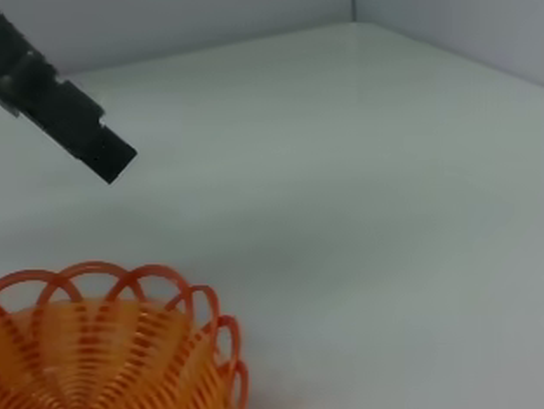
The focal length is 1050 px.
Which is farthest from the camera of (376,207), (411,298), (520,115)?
(520,115)

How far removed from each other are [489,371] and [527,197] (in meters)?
0.171

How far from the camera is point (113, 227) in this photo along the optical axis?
574mm

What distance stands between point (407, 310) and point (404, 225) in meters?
0.088

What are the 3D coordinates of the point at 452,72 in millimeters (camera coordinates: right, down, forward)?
(133, -98, 777)

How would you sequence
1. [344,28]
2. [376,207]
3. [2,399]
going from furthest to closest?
1. [344,28]
2. [376,207]
3. [2,399]

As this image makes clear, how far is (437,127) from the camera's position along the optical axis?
675mm

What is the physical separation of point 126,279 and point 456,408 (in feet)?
0.458

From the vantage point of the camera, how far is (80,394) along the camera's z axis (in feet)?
1.354

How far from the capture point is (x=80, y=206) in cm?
60.6

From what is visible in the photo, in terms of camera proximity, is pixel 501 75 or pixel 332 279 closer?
pixel 332 279

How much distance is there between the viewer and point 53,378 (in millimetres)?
419

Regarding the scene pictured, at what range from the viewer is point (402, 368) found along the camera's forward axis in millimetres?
426

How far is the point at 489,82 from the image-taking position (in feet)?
2.454

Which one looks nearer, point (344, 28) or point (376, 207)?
point (376, 207)

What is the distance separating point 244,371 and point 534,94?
0.430m

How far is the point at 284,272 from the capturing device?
0.509 metres

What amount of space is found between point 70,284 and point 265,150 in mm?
249

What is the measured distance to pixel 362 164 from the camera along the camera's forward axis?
62.7 cm

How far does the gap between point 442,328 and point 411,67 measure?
1.260ft

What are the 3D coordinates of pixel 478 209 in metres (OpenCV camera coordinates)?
(0.109, 0.003, 0.557)

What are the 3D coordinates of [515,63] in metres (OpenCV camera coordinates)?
(0.172, -0.100, 0.748)

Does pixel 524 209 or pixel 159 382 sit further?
pixel 524 209
